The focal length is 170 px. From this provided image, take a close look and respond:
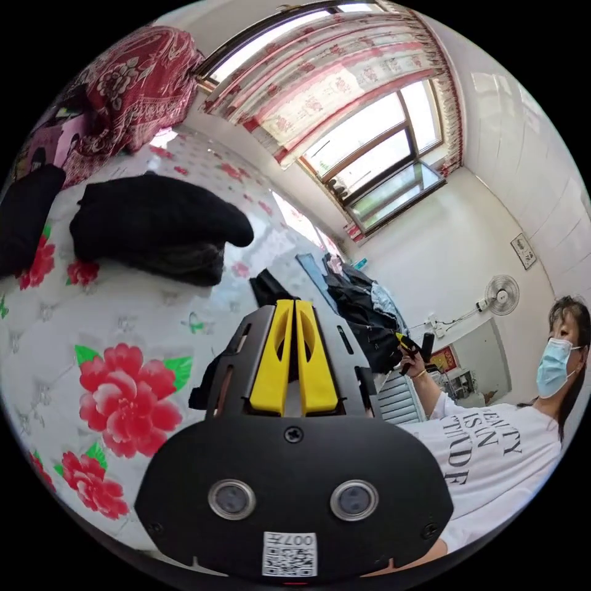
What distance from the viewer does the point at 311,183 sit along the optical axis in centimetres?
184.4

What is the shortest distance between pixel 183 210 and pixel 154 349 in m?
0.35

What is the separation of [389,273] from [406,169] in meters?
1.84

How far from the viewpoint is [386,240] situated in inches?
98.71

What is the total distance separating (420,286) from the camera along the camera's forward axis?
2.18 m

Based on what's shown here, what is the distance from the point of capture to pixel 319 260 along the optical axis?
1530mm

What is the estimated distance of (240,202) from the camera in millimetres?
956

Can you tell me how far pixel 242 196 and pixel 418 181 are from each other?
3.05m

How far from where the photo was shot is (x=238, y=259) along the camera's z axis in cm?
68.2

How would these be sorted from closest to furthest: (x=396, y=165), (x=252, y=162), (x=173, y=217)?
(x=173, y=217) → (x=252, y=162) → (x=396, y=165)

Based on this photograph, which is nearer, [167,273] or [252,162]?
[167,273]

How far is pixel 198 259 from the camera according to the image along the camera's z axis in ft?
1.29

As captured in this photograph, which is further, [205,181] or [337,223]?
[337,223]

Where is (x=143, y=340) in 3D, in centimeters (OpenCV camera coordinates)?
(-33.2, 8.7, 27.9)

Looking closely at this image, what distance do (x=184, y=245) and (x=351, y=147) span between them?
2.55 metres

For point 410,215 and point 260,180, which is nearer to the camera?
point 260,180

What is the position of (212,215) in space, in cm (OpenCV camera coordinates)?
(-24.2, -23.9, 42.5)

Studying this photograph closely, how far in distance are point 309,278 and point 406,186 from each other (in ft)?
9.22

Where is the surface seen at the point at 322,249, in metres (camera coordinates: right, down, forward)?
(0.276, -0.542, 1.812)

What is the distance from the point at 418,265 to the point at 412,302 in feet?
1.87

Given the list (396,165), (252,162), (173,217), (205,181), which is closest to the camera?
(173,217)

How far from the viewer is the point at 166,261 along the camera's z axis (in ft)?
1.18

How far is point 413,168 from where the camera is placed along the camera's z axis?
201.9cm
